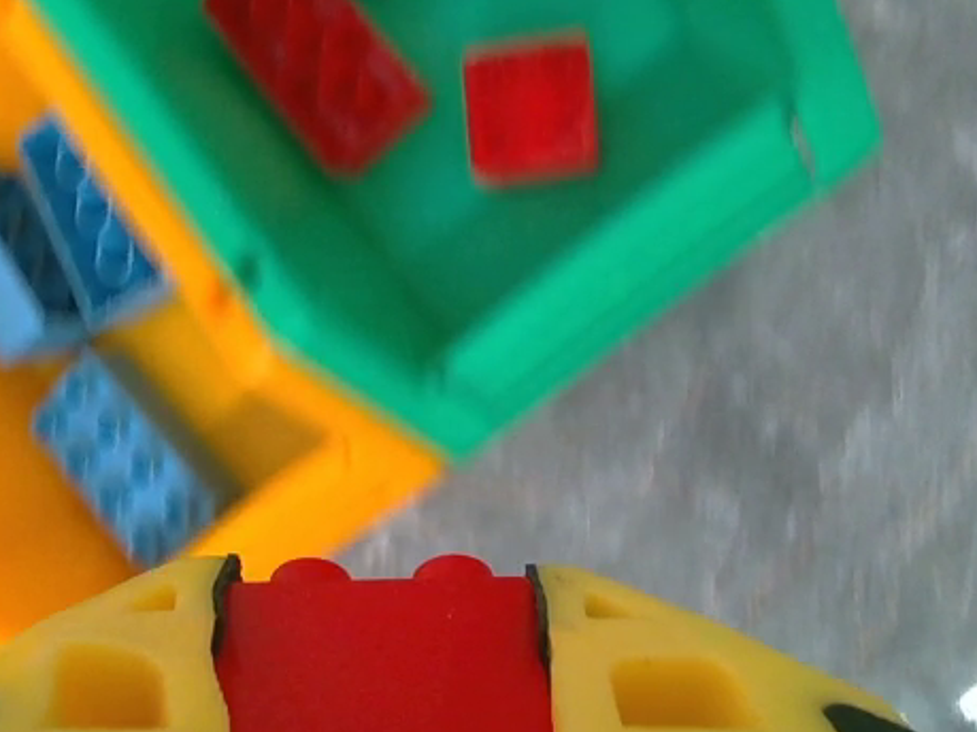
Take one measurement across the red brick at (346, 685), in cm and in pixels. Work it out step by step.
Actual size ≈ 2.6 cm
Opposite edges: (222, 685), (548, 685)
Size in the image = 548 − 222 = 326 px
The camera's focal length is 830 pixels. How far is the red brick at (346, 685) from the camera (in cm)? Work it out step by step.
Distance = focal length × actual size / size in the image = 830 × 2.6 / 326 = 6.6 cm
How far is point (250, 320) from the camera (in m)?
0.170
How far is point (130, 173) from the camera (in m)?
0.180
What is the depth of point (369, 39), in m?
0.223
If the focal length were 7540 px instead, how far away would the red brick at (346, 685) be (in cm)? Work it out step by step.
Distance = focal length × actual size / size in the image = 7540 × 2.6 / 326 = 60.1 cm
